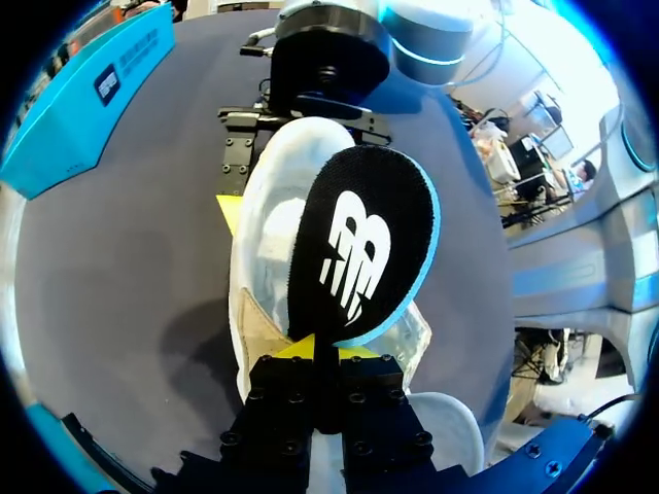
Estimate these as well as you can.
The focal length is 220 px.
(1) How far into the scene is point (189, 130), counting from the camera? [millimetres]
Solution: 193 millimetres
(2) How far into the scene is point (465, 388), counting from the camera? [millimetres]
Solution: 212 millimetres
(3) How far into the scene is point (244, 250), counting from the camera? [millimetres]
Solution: 105 millimetres
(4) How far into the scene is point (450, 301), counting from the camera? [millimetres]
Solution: 230 millimetres
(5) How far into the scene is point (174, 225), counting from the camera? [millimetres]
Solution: 171 millimetres
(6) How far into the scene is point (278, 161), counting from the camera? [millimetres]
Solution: 95 millimetres
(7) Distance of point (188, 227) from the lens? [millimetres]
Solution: 175 millimetres
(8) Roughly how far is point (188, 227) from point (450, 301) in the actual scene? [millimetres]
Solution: 297 millimetres
